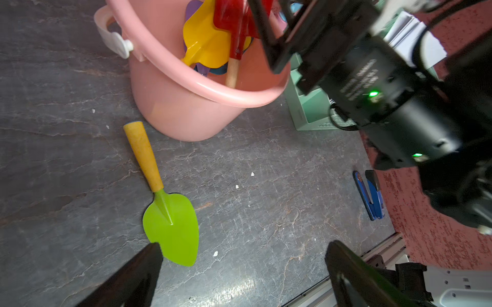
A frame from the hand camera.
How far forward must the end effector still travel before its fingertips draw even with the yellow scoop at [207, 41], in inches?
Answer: Around 9.3 inches
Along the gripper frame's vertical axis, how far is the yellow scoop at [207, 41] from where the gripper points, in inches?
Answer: 4.4 inches up
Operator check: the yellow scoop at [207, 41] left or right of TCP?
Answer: Left
